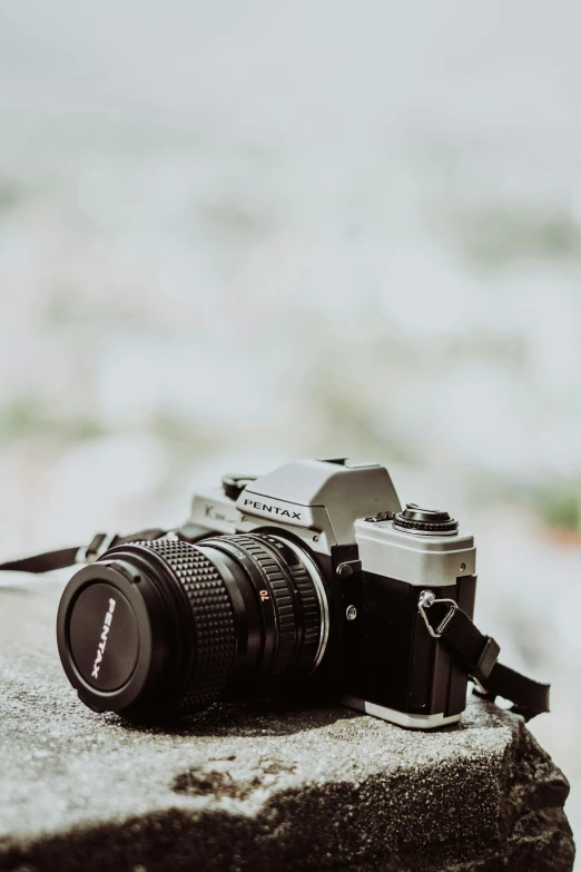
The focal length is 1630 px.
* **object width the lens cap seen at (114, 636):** 5.5 cm
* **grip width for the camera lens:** 6.3 cm
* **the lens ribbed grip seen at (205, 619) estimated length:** 5.7 cm
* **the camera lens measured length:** 10.0 cm
